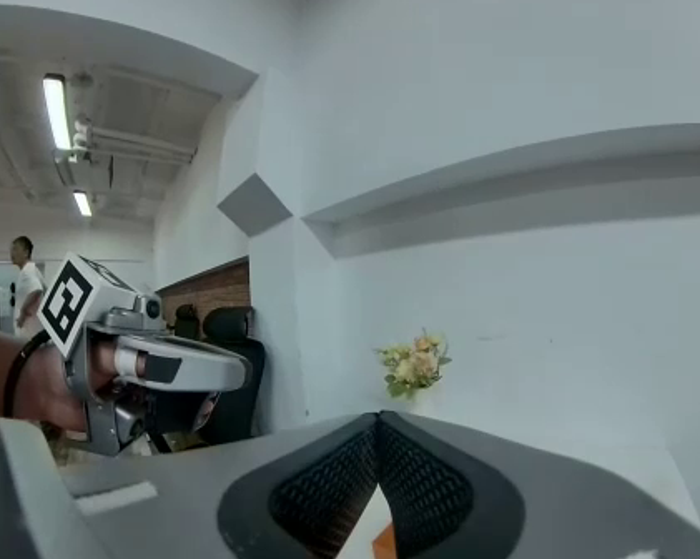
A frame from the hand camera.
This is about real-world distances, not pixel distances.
The point at (368, 157) and the point at (424, 383) are 64.7 centimeters apart.
The difference in camera distance, the point at (368, 157) minus the point at (424, 383), is 19.6 centimeters.
Along the camera's viewing axis, the point at (574, 220) is 46.6 centimeters out.
